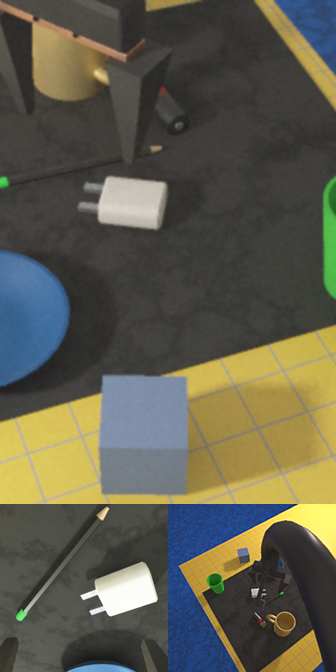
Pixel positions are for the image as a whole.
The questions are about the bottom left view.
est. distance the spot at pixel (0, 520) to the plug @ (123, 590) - 4.6 in
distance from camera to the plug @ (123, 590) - 6.6 in
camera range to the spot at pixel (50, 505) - 5.6 in
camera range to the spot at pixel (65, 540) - 6.3 in
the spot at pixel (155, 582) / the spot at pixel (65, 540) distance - 3.8 in
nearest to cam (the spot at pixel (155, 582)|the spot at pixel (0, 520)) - the spot at pixel (0, 520)
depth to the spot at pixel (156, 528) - 6.2 in
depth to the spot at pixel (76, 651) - 9.8 in
